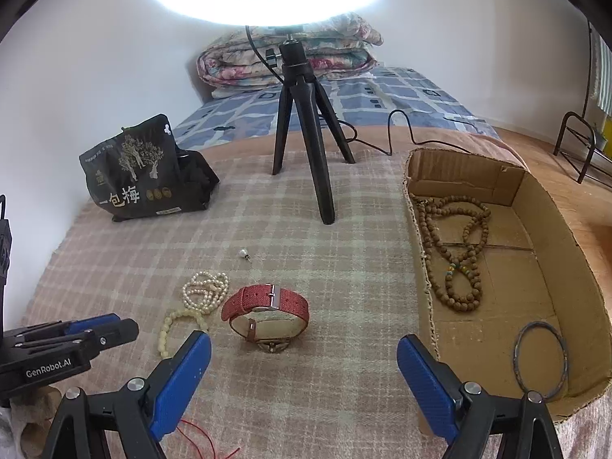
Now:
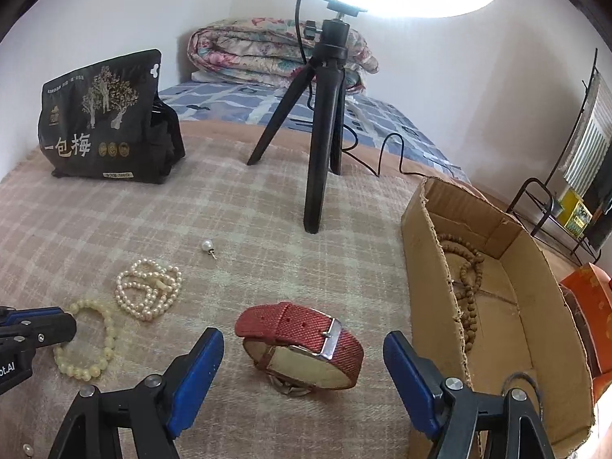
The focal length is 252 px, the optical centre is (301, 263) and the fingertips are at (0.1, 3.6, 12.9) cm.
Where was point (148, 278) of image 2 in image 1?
[204, 285]
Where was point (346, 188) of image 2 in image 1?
[358, 175]
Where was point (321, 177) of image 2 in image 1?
[323, 177]
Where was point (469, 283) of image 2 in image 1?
[472, 241]
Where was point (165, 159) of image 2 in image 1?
[202, 189]
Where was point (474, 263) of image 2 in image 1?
[479, 219]
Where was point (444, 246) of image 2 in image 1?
[445, 211]
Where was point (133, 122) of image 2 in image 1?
[167, 170]
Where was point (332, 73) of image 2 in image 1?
[303, 88]
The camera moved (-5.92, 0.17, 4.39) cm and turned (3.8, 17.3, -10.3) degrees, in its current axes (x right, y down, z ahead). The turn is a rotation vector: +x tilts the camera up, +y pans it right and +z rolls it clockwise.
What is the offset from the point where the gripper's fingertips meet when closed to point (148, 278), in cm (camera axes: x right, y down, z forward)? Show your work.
Match in image 1: (204, 285)
Lens distortion: too large to triangulate
Depth by eye ~ 15.2 cm
Right of the camera ~ -10.7 cm
Down from the camera ~ 1.1 cm
Offset = (right, down, depth) - fingertips = (-10.7, 1.1, 15.2) - (0.1, 3.6, 12.9) = (-10.8, -2.5, 2.3) cm
Would the fingertips close on that exact spot? no
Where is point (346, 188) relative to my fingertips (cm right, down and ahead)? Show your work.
Match in image 1: (358, 175)
Lens distortion: small
Without the rotation = (358, 175) rotated by (-3.8, -17.3, 10.3) degrees = (294, 200)
Disparity in x = 294 - 346 = -52 px
Pixels from centre = 294 - 301 = -7 px
Depth = (focal length * move right - pixels from centre * move ahead) / disparity = (252 * (-5.92) - (-7) * 4.39) / (-52) = (-1491.84 - (-30.73)) / (-52) = -1461.11 / (-52) = 28.1 cm
Right of the camera ~ 5.3 cm
Down from the camera ~ -8.7 cm
Offset = (right, down, depth) - fingertips = (5.3, -8.7, 28.1) - (0.1, 3.6, 12.9) = (5.2, -12.3, 15.2) cm
Would the fingertips close on that exact spot? no
